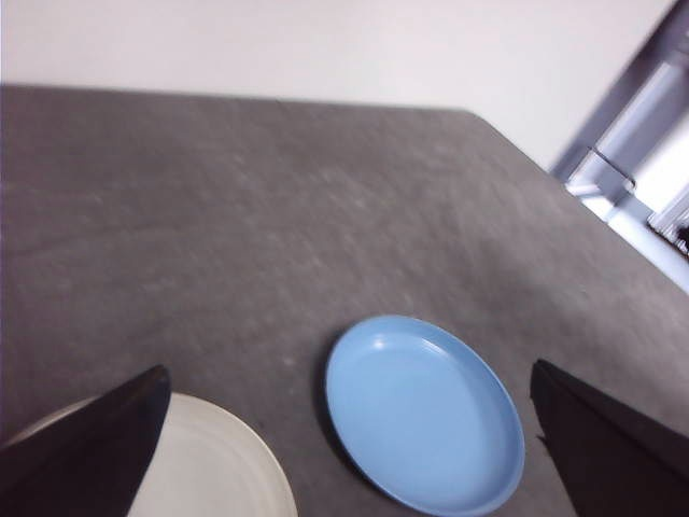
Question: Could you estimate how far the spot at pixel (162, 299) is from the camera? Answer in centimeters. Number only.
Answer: 46

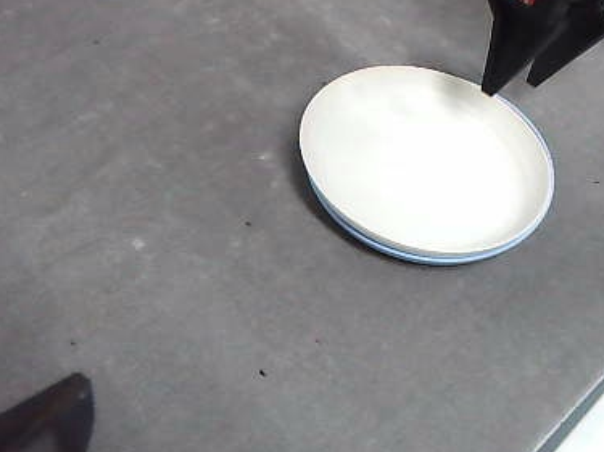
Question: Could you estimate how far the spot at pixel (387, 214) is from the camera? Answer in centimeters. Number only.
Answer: 55

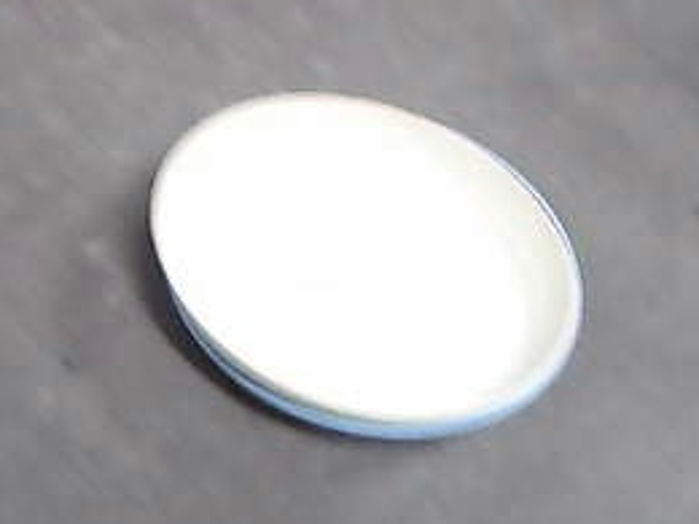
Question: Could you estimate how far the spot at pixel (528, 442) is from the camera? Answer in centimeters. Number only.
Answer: 55

